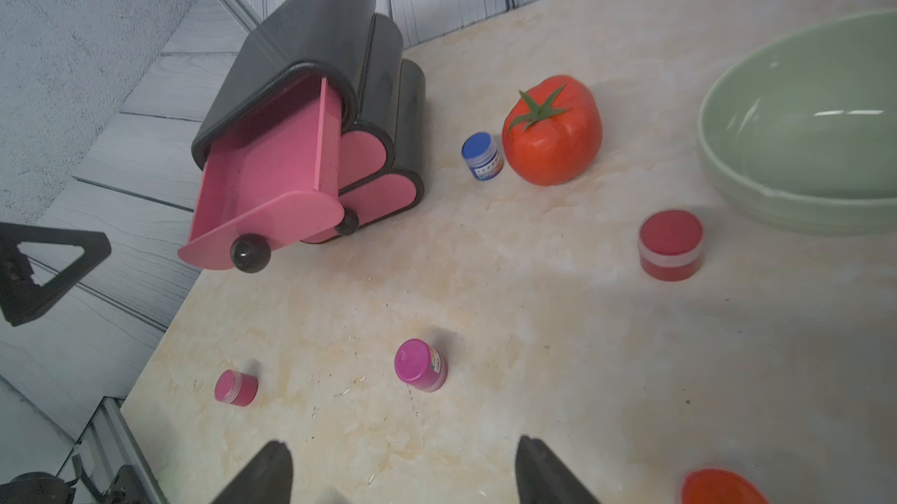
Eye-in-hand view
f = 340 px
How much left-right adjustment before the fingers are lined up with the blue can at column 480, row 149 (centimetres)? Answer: Right 7 centimetres
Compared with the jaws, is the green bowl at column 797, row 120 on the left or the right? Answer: Right
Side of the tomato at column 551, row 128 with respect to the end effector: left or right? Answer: Right
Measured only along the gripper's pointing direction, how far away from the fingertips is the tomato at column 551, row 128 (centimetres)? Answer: 20 centimetres
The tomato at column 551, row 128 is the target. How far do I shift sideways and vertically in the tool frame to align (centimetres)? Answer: Right 11 centimetres and up 5 centimetres
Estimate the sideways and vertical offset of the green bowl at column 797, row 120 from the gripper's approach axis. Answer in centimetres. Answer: Right 23 centimetres and up 6 centimetres
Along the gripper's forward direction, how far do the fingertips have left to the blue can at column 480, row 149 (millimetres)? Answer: 276 millimetres
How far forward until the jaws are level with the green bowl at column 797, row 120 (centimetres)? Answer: 15 centimetres
